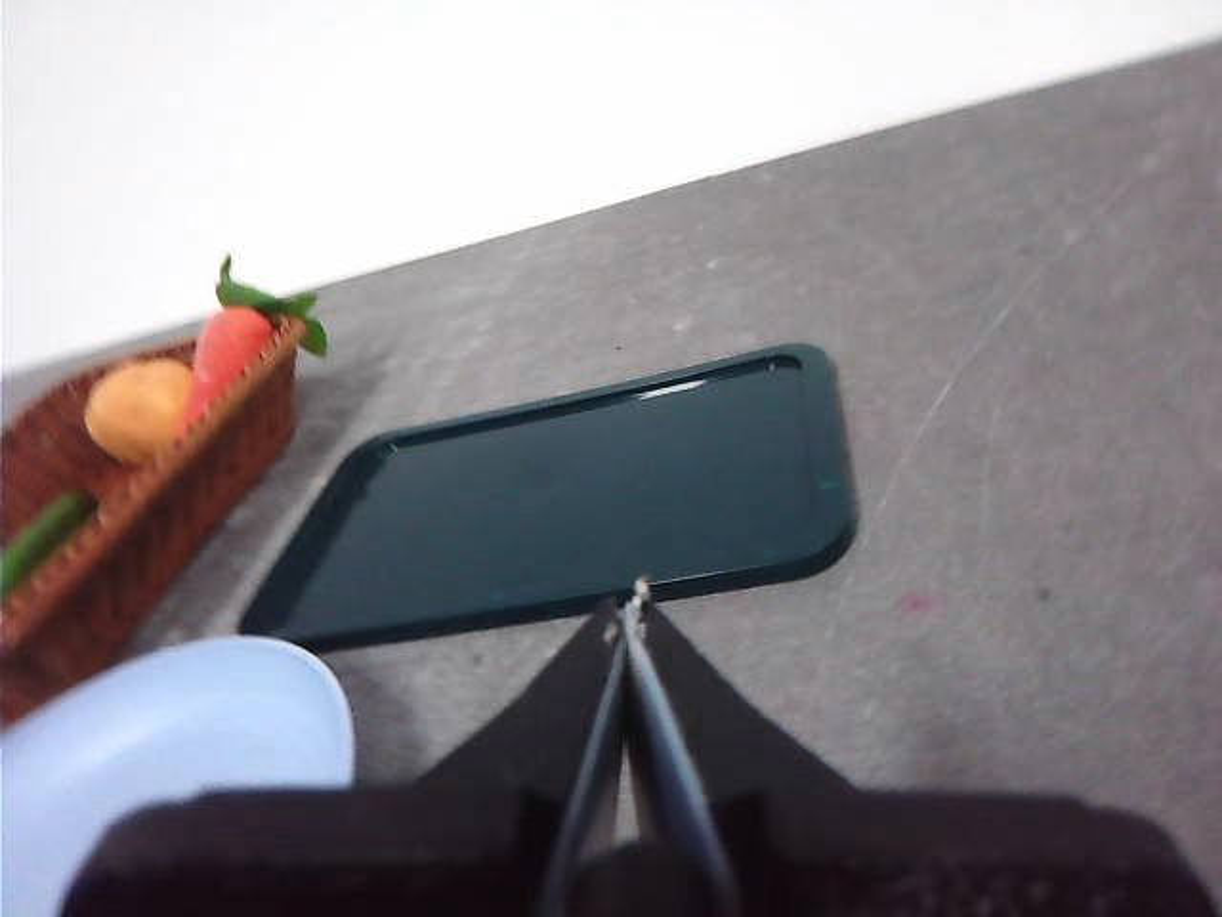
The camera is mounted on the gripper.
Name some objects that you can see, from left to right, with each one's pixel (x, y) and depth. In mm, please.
brown wicker basket: [62, 625], 354 mm
green cucumber: [63, 514], 469 mm
orange potato: [134, 411], 500 mm
white plate: [182, 721], 333 mm
red carrot: [233, 337], 502 mm
dark green tray: [734, 472], 360 mm

